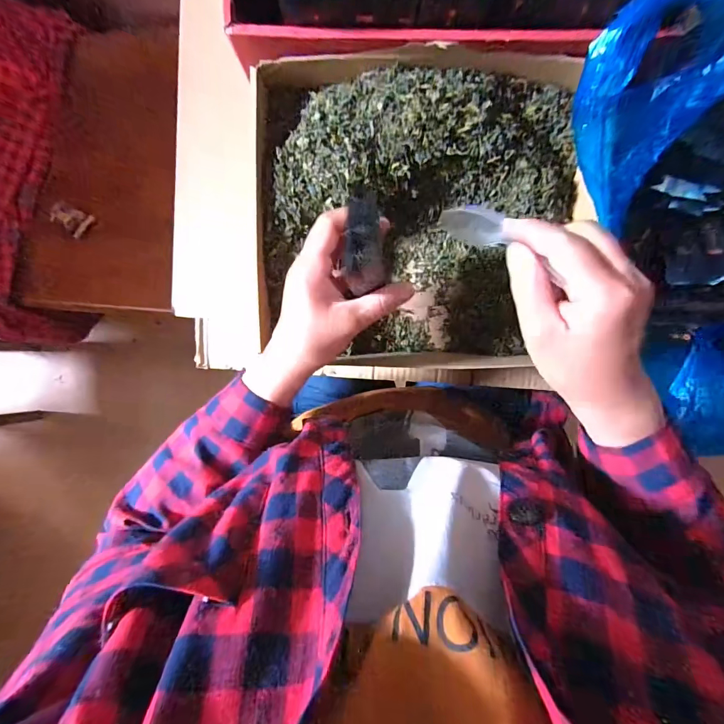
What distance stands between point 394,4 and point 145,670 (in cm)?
46.3

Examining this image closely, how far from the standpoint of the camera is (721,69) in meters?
0.326

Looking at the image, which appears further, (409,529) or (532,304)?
(532,304)

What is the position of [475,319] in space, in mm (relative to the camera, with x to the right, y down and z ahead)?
(127, -48, 436)

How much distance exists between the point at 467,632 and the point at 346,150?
0.362 m

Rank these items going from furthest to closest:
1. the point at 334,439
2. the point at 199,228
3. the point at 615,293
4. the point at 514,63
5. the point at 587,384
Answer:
1. the point at 199,228
2. the point at 514,63
3. the point at 334,439
4. the point at 587,384
5. the point at 615,293

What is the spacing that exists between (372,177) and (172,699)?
38.0 cm

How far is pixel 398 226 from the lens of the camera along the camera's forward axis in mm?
428

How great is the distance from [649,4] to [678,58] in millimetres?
111

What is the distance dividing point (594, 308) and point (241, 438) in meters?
0.269

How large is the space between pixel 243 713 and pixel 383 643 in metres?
0.063

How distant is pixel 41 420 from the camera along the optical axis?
1098 millimetres

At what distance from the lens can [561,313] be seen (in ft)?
0.798

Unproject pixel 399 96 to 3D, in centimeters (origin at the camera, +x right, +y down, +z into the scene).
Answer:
(3.3, -23.7, 34.9)

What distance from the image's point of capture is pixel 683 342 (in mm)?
414

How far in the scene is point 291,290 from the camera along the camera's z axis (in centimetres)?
31.3

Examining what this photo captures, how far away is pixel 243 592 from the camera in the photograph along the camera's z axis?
19.0cm

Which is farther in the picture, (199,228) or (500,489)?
(199,228)

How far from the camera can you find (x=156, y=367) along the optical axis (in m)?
1.317

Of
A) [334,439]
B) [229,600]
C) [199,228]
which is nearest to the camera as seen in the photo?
[229,600]

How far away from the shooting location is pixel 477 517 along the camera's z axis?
0.776 feet

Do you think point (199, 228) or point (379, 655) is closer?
point (379, 655)

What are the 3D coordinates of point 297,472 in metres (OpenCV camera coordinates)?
(-0.043, 0.072, 0.256)
